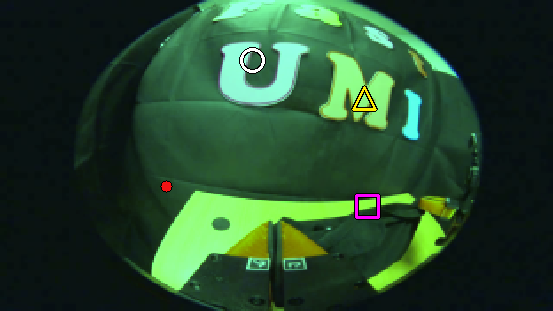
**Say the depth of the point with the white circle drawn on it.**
about 33.9cm

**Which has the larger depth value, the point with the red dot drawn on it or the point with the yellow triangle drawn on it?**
the point with the red dot drawn on it

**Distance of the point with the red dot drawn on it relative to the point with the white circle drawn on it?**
about 66.6cm

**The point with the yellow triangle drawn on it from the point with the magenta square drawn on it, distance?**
about 47.9cm

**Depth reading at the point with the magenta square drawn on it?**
about 44.2cm

